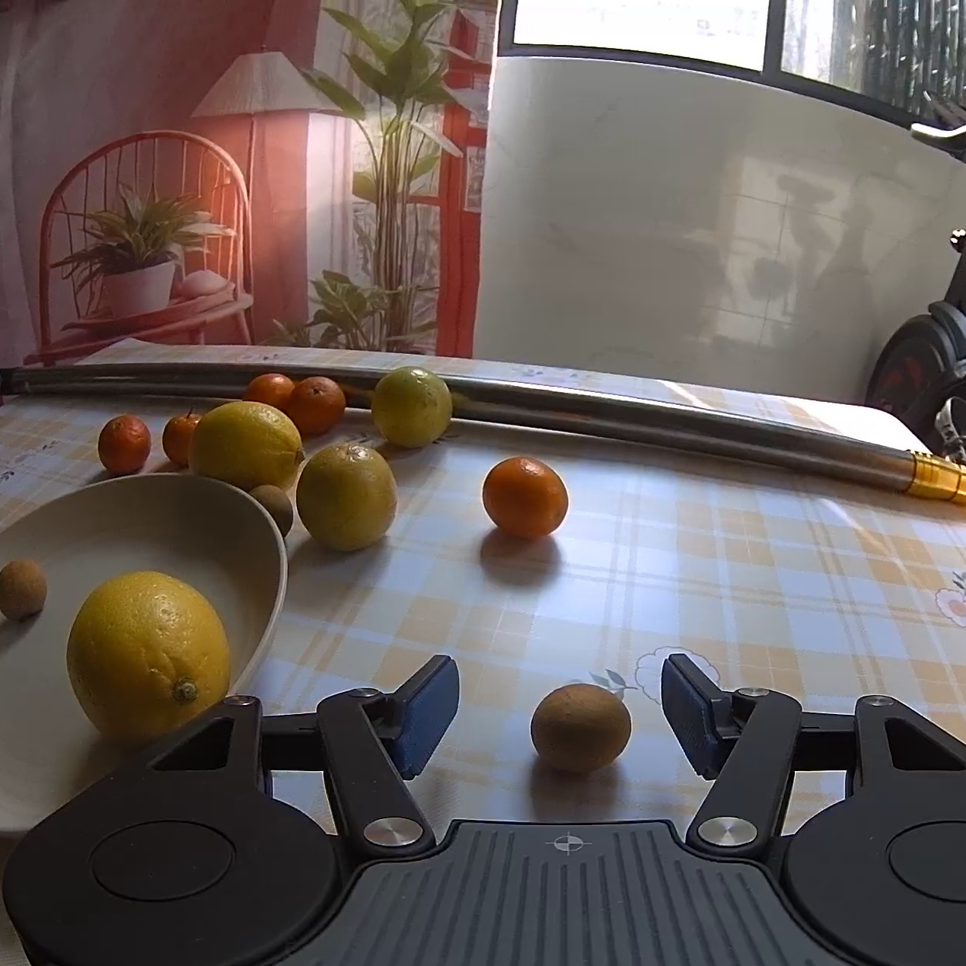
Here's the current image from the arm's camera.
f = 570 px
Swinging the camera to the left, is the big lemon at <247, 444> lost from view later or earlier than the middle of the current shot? later
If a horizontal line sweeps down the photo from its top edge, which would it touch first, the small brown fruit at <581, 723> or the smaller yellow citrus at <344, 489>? the smaller yellow citrus
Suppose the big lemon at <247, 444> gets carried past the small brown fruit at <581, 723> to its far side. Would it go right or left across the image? right
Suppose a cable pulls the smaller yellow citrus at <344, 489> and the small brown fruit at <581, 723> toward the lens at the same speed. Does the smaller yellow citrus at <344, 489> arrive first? no
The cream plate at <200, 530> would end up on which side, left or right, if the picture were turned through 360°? left
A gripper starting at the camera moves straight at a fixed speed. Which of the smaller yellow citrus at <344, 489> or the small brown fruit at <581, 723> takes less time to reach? the small brown fruit
